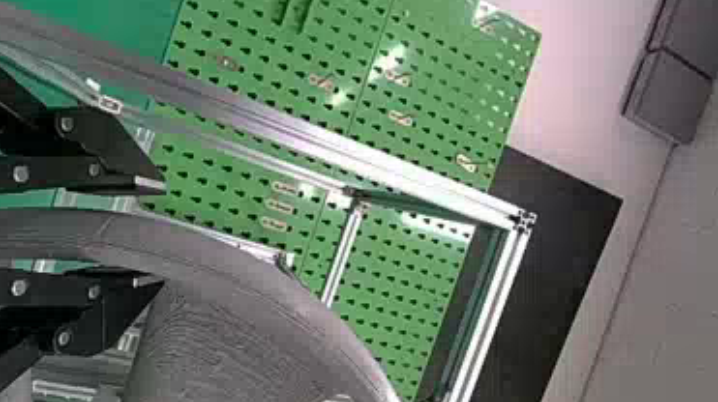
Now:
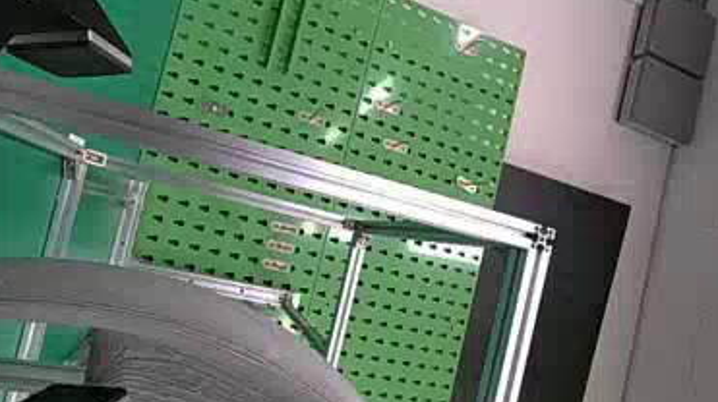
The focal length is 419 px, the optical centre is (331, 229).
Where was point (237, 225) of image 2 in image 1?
[238, 181]
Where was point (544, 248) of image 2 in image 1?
[524, 231]
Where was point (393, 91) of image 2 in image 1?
[405, 62]
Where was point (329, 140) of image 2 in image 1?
[337, 105]
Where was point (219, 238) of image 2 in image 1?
[220, 193]
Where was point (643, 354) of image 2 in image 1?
[613, 341]
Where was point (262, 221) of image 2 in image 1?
[263, 180]
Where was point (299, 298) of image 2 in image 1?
[292, 258]
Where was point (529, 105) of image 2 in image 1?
[537, 90]
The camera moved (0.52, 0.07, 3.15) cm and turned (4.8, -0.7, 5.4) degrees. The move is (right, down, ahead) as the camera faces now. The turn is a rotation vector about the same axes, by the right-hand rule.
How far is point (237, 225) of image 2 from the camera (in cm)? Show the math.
In image 1: (238, 181)
Lens distortion: small
Without the rotation = (238, 181) rotated by (-4.8, 0.7, -5.4) degrees = (241, 225)
Parallax in x = 241 - 237 = 4 px, too small to triangulate
Estimated depth ≈ 107.1 cm
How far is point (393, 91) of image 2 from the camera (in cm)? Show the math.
In image 1: (405, 62)
Lens distortion: small
Without the rotation = (405, 62) rotated by (-4.8, 0.7, -5.4) degrees = (394, 95)
Parallax in y = 95 - 91 = 4 px, too small to triangulate
Estimated depth ≈ 118.8 cm
